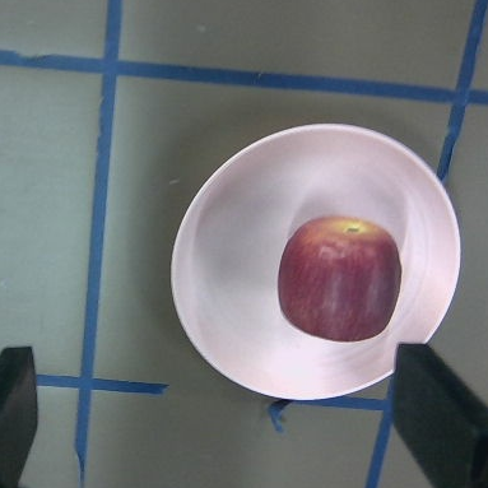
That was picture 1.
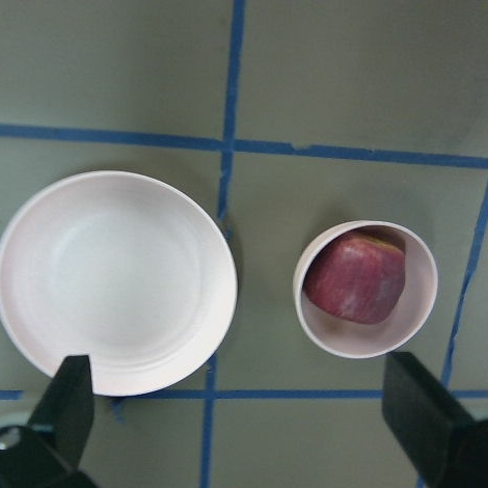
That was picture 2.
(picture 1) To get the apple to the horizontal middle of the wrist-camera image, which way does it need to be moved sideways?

Left

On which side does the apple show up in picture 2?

Right

